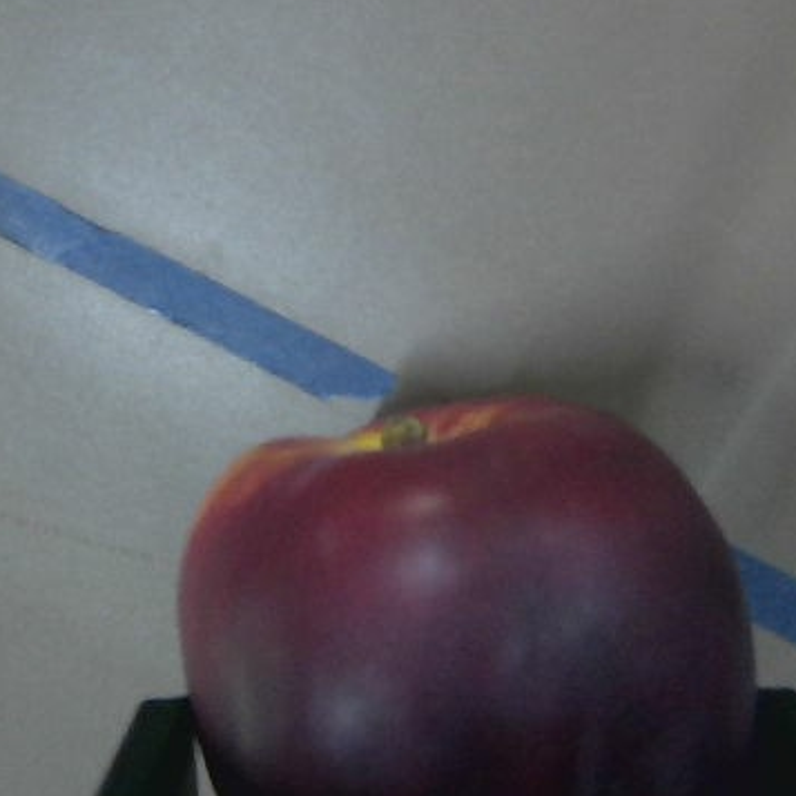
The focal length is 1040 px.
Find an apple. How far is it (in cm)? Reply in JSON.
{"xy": [464, 625], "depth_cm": 11.9}
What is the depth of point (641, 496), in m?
0.131
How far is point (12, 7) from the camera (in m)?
0.164
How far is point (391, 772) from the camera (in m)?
0.119
